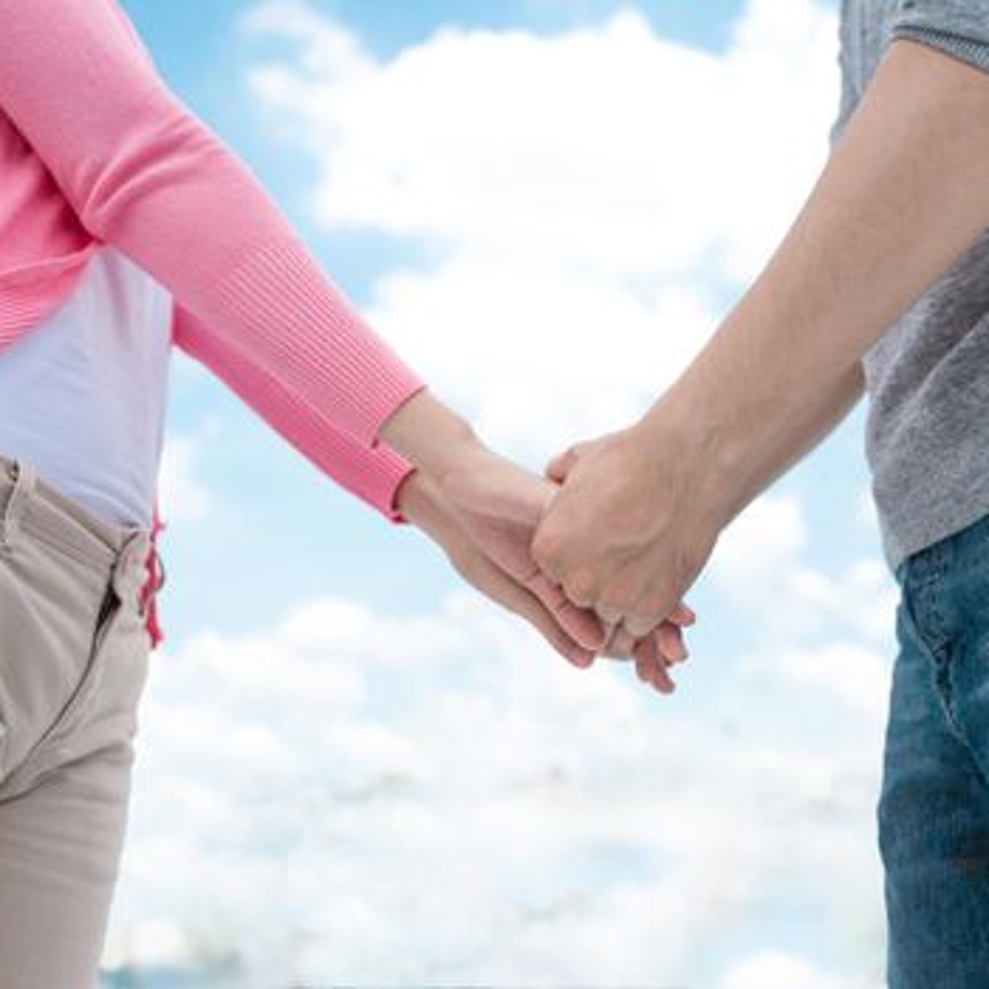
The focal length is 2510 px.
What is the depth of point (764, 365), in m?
1.40
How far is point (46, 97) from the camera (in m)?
1.51
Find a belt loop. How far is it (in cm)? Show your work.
Position in the image: (18, 501)
Edges: (7, 549), (26, 462)
Size in pixels = sqrt((26 - 7)**2 + (549 - 462)**2) = 89 px
Real size ~ 5.0 cm
Distance = focal length * real size / size in pixels = 2510 * 5.0 / 89 = 141.0 cm
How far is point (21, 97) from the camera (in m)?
1.50
